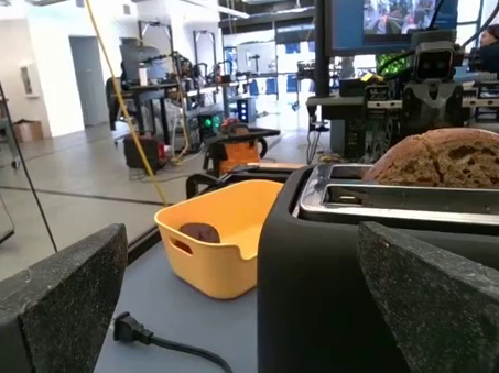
the bread at pixel (449, 157) distance (gripper tips): 16.3 cm
